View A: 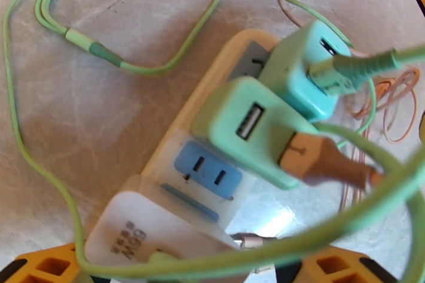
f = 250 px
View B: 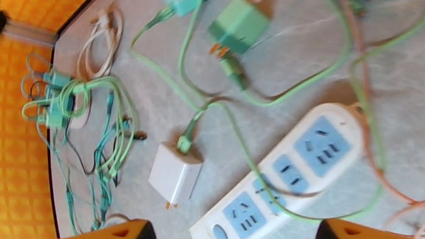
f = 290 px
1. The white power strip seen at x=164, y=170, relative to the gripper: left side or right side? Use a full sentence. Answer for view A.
To center on the white power strip seen at x=164, y=170, the arm must translate left.
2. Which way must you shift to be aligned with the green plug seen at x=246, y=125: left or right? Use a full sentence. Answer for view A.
Aligning the TCP with the green plug seen at x=246, y=125 requires a shift to the right.
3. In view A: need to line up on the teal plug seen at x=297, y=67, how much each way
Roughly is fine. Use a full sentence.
Aligning the claw with the teal plug seen at x=297, y=67 in the end effector's frame takes 37 millimetres to the right and 64 millimetres up.
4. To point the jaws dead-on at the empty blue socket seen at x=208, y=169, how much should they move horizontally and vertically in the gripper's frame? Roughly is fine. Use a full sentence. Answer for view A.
You point straight at the empty blue socket seen at x=208, y=169 after moving 7 millimetres to the right and 10 millimetres up.
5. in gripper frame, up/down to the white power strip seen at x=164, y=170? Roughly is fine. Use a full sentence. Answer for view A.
According to the wrist camera, the white power strip seen at x=164, y=170 sits relative to the claw's center line at 10 millimetres up.
